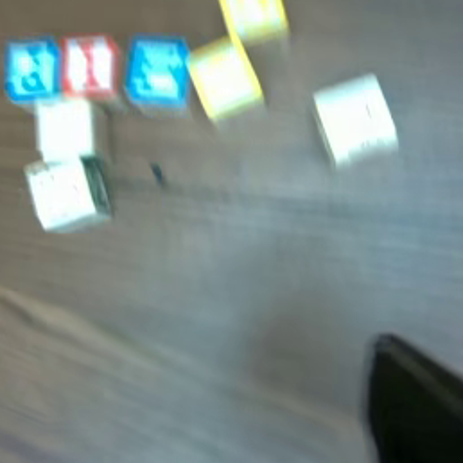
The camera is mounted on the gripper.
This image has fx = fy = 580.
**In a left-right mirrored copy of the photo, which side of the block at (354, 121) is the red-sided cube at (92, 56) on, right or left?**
right

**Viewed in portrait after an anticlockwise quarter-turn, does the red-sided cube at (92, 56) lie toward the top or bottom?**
bottom

